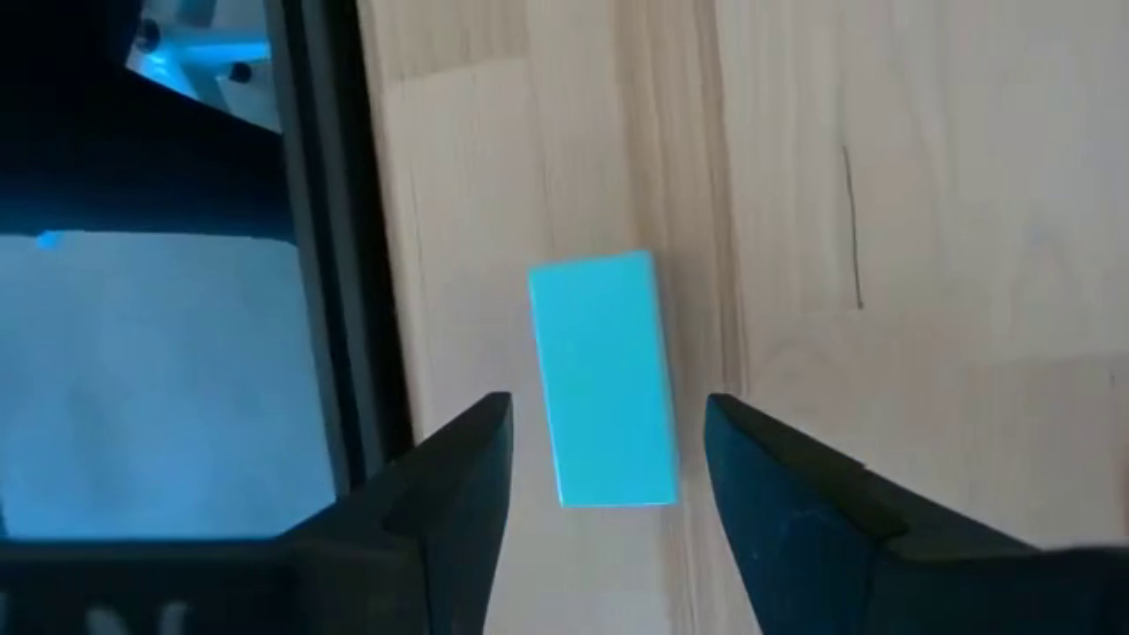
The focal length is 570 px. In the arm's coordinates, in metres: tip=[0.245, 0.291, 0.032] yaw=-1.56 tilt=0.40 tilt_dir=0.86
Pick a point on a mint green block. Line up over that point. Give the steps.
Mint green block: pixel (602, 404)
Where the gripper would land: (633, 396)
Offset right in the picture ≈ -0.007 m
Offset up in the picture ≈ -0.003 m
Picture right, in the arm's axes = (cos(yaw), sin(yaw)) = (cos(-1.56), sin(-1.56)) = (0.011, -1.000)
Picture up, in the arm's axes = (-sin(yaw), cos(yaw)) = (1.000, 0.011)
Move = offset right * picture right + offset up * picture up = -0.007 * (0.011, -1.000) + (-0.003) * (1.000, 0.011) = (-0.003, 0.007) m
New position = tip + move = (0.245, 0.291) + (-0.003, 0.007) = (0.242, 0.298) m
Distance to move = sqrt((-0.003)^2 + 0.007^2) = 0.008 m
Lined up before the move (within 0.02 m)? 0.008 < 0.02, so yes
